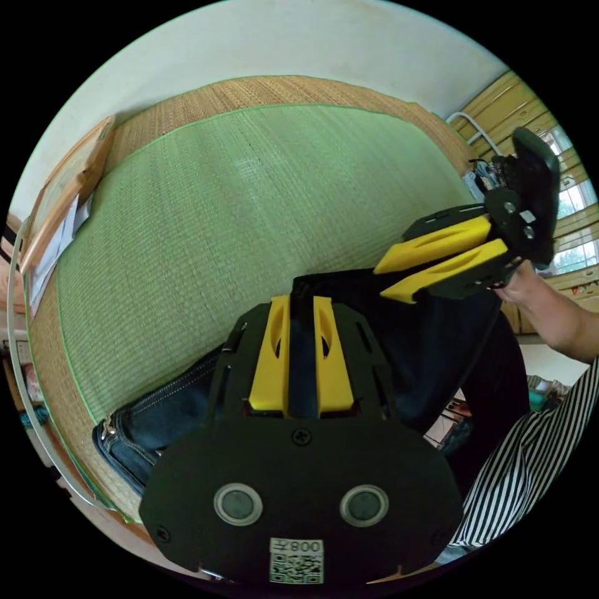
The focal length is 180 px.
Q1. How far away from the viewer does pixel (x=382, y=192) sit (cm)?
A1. ~31.6 cm

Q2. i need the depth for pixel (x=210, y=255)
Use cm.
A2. ~23.0 cm

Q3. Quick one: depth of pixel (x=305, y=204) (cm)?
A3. ~27.2 cm

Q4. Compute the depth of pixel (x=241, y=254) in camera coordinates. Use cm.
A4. ~24.0 cm

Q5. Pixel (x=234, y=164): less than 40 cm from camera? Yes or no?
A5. yes

